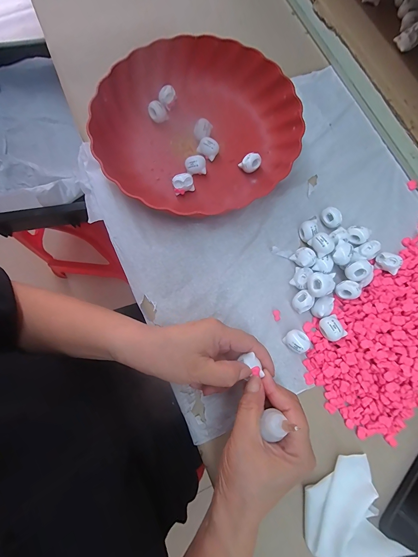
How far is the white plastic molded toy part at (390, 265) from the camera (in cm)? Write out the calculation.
Edges: (376, 256), (400, 267)
Actual size ≈ 3.0 cm
Apparent size = √((400 − 376)² + (267 − 256)²) = 26 px
Focal length ≈ 270 px
Distance = focal length × actual size ÷ apparent size = 270 × 3.0 ÷ 26 = 31.2 cm
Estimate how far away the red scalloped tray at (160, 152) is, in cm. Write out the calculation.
Edges: (87, 125), (304, 125)
Actual size ≈ 27.1 cm
Apparent size = 304 − 87 = 217 px
Distance = focal length × actual size ÷ apparent size = 270 × 27.1 ÷ 217 = 33.7 cm
